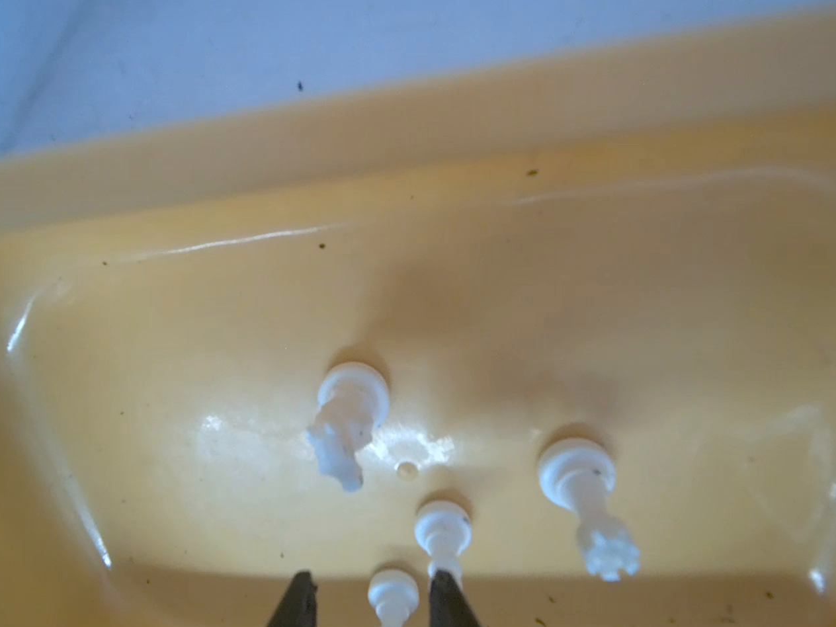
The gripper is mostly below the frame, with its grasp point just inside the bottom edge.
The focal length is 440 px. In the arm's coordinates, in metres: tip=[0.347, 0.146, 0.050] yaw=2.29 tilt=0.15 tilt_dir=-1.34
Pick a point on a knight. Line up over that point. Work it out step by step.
Knight: at (345, 415)
Going straight down, the gripper lands at: (381, 477)
Error right in the picture ≈ -0.008 m
Error up in the picture ≈ 0.028 m
Picture right, in the arm's axes = (cos(yaw), sin(yaw)) = (cos(2.29), sin(2.29)) = (-0.659, 0.752)
Picture up, in the arm's axes = (-sin(yaw), cos(yaw)) = (-0.752, -0.659)
Move = error right · picture right + error up · picture up = -0.008 · (-0.659, 0.752) + 0.028 · (-0.752, -0.659) = (-0.016, -0.024) m
New position = tip + move = (0.347, 0.146) + (-0.016, -0.024) = (0.331, 0.122) m
Length of the move = √((-0.016)² + (-0.024)²) = 0.029 m
Lined up before moving (within 0.02 m)? 0.029 ≥ 0.02, so no
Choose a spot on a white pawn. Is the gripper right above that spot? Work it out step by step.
White pawn: at (392, 618)
Going straight down, the gripper lands at: (381, 477)
Error right in the picture ≈ 0.005 m
Error up in the picture ≈ -0.039 m
Picture right, in the arm's axes = (cos(yaw), sin(yaw)) = (cos(2.29), sin(2.29)) = (-0.659, 0.752)
Picture up, in the arm's axes = (-sin(yaw), cos(yaw)) = (-0.752, -0.659)
Move = error right · picture right + error up · picture up = 0.005 · (-0.659, 0.752) + (-0.039) · (-0.752, -0.659) = (0.026, 0.029) m
New position = tip + move = (0.347, 0.146) + (0.026, 0.029) = (0.373, 0.175) m
Length of the move = √(0.026² + 0.029²) = 0.039 m
Lined up (within 0.02 m)? 0.039 ≥ 0.02, so no
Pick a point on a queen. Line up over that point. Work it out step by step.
Queen: at (582, 497)
Going straight down, the gripper lands at: (381, 477)
Error right in the picture ≈ 0.049 m
Error up in the picture ≈ 0.010 m (as if seen from straight overhead; perspective puts the point's pixel below the landing spot)
Picture right, in the arm's axes = (cos(yaw), sin(yaw)) = (cos(2.29), sin(2.29)) = (-0.659, 0.752)
Picture up, in the arm's axes = (-sin(yaw), cos(yaw)) = (-0.752, -0.659)
Move = error right · picture right + error up · picture up = 0.049 · (-0.659, 0.752) + 0.010 · (-0.752, -0.659) = (-0.040, 0.030) m
New position = tip + move = (0.347, 0.146) + (-0.040, 0.030) = (0.307, 0.176) m
Length of the move = √((-0.040)² + 0.030²) = 0.050 m
Lined up before moving (within 0.02 m)? 0.050 ≥ 0.02, so no
